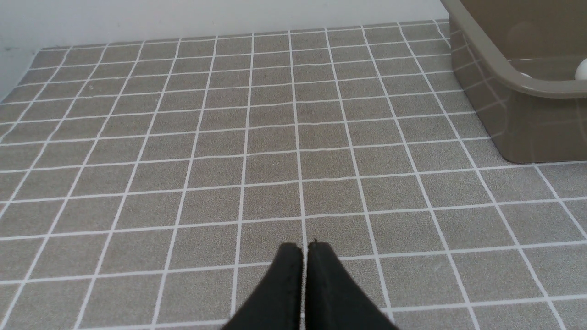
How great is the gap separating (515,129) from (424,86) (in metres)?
0.142

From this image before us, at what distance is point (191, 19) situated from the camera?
0.537 meters

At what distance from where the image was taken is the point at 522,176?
0.333 metres

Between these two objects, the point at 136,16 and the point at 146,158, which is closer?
the point at 146,158

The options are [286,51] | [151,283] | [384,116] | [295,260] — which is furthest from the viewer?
[286,51]

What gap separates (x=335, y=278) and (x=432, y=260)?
0.205 metres

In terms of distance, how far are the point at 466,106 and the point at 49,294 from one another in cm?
38.3

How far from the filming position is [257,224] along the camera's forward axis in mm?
306

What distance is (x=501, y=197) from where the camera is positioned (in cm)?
31.7

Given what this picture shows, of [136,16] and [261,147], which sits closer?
[261,147]

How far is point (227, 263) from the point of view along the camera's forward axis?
0.280 meters

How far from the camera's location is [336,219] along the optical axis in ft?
1.005

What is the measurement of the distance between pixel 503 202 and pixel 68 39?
1.781 ft

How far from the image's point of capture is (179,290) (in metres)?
0.266

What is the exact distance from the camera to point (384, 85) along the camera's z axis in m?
0.445

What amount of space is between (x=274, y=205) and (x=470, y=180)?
0.519 feet

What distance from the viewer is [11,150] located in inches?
15.01

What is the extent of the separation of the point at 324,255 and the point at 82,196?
0.289m

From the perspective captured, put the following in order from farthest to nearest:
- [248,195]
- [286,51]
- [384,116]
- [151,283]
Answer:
[286,51]
[384,116]
[248,195]
[151,283]

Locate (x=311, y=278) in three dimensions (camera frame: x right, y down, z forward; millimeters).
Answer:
(4, 26, 99)

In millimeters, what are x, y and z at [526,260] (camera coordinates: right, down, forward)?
(153, 60, 275)

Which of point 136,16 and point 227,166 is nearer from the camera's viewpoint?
point 227,166

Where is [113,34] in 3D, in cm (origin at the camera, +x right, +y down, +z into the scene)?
(-23.7, -17.8, 54.3)
